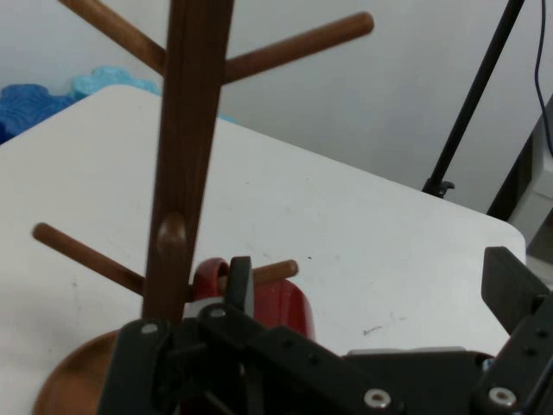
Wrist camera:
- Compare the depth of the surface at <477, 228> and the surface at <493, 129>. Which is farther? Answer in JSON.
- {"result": "surface at <493, 129>"}
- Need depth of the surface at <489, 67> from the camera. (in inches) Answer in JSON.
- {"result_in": 27}
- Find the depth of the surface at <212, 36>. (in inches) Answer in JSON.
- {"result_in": 8}
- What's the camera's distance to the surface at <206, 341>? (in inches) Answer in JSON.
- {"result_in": 5}
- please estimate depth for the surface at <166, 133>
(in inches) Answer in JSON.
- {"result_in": 8}
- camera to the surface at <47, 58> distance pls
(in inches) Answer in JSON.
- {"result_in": 30}
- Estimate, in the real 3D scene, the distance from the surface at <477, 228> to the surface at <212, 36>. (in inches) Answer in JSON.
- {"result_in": 20}
